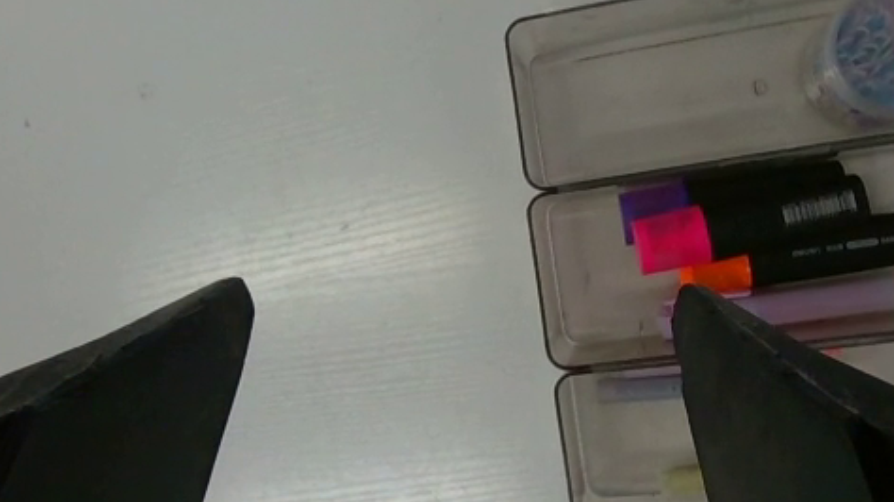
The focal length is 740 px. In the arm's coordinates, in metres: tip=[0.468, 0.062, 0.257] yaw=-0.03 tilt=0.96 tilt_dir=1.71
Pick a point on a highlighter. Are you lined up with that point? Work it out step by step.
Highlighter: at (698, 234)
Where the gripper would land if it went straight down: (587, 274)
Offset right in the image ≈ 0.053 m
Offset up in the image ≈ 0.020 m
Image right, in the arm's axes = (cos(yaw), sin(yaw)) = (cos(-0.03), sin(-0.03)) = (1.000, -0.030)
Image up, in the arm's axes = (-sin(yaw), cos(yaw)) = (0.030, 1.000)
Move = offset right × image right + offset up × image up = 0.053 × (1.000, -0.030) + 0.020 × (0.030, 1.000) = (0.054, 0.018) m
Goal = tip + move = (0.468, 0.062) + (0.054, 0.018) = (0.522, 0.080) m
Length of the move = √(0.054² + 0.018²) = 0.057 m
Lined up (within 0.02 m)? 0.057 ≥ 0.02, so no
